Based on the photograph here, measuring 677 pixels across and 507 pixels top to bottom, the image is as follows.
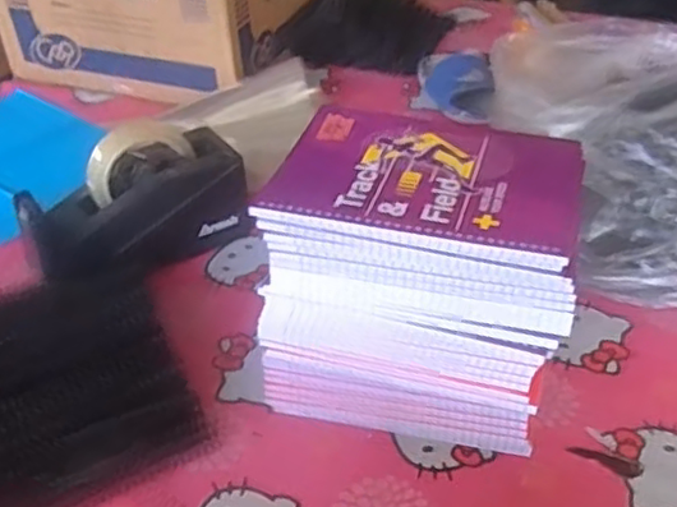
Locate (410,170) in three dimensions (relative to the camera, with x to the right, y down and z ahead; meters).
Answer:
(0.049, -0.057, 0.534)

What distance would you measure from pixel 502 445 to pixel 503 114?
0.984ft

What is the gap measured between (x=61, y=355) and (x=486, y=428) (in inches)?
12.42

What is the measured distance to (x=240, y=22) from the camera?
974 mm

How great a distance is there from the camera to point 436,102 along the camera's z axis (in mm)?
1001

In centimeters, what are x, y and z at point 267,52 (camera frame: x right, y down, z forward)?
(-9.3, -26.4, 104.4)

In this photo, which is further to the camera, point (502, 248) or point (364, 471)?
point (364, 471)

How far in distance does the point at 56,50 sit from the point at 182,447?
0.68 m

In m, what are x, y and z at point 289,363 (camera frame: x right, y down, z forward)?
(-0.036, 0.081, 0.580)

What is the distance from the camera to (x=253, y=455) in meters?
0.58

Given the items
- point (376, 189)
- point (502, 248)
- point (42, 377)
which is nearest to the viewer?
point (502, 248)

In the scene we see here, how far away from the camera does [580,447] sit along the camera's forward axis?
574 mm

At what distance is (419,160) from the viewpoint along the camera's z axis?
544 millimetres

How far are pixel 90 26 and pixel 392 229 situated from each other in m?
0.70

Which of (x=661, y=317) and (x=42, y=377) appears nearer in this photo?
(x=42, y=377)

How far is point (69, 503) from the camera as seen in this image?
0.55 metres

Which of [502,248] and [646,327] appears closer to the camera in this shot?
[502,248]

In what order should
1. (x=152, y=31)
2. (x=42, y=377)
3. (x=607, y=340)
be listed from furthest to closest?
(x=152, y=31)
(x=607, y=340)
(x=42, y=377)

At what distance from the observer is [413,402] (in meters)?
0.57

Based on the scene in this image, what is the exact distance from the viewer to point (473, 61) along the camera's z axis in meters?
0.95

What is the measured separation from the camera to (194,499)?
1.798 ft

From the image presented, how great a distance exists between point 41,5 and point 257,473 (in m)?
0.73

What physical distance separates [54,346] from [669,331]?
503 millimetres
